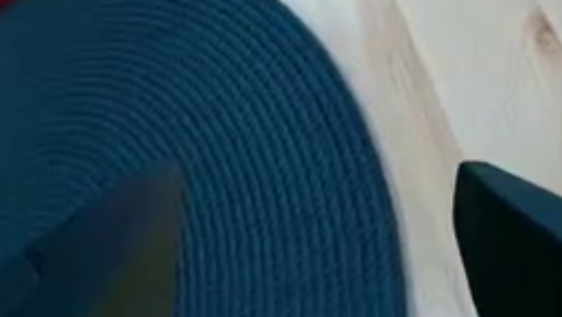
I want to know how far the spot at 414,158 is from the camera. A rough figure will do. ~10 inches
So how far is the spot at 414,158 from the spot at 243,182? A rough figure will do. ~3 inches
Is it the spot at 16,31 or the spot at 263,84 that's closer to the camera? The spot at 263,84
